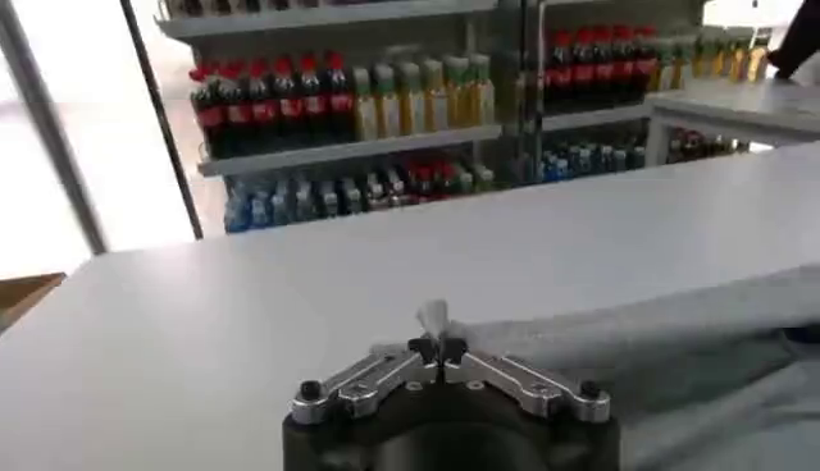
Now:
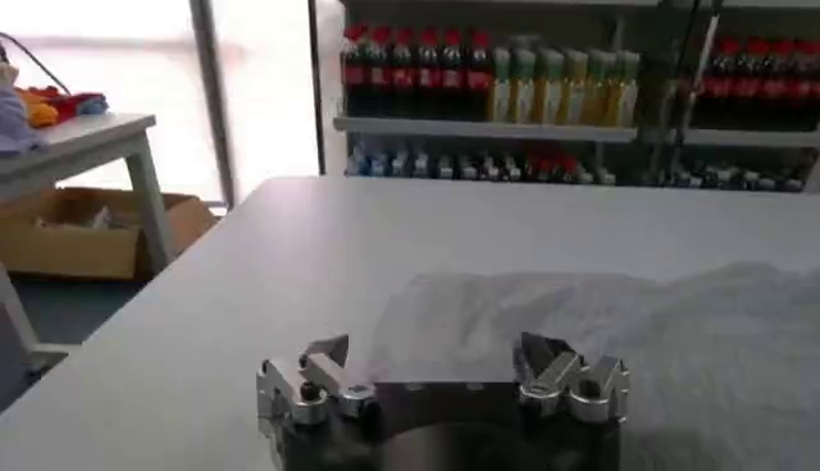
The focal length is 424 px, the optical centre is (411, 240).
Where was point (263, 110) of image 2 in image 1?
[124, 165]
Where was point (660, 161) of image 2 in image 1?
[526, 150]
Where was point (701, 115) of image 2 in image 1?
[551, 103]
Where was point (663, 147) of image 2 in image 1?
[525, 137]
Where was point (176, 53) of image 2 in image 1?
out of view
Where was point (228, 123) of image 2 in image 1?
[86, 186]
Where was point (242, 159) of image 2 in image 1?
[112, 222]
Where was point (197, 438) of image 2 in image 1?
out of view
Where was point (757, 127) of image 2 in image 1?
[601, 106]
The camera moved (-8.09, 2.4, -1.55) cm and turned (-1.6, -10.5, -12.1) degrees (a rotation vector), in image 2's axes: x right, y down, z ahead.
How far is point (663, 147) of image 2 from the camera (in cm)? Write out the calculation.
Same point in image 1: (525, 137)
Lens distortion: small
With the camera's turn undone = (525, 137) rotated by (1.6, 10.5, 12.1) degrees = (637, 153)
Shift in x = 637 - 663 = -26 px
Pixels from centre = 637 - 411 = 226 px
Depth = (focal length · move right - pixels from centre · move ahead) / shift = (424 · (-8.09) - 226 · (-1.55)) / (-26) = (-3430.16 - (-350.3)) / (-26) = -3079.86 / (-26) = 118.5 cm
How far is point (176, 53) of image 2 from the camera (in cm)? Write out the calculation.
Same point in image 1: out of view, so can't triangulate
Depth ≈ 181.2 cm
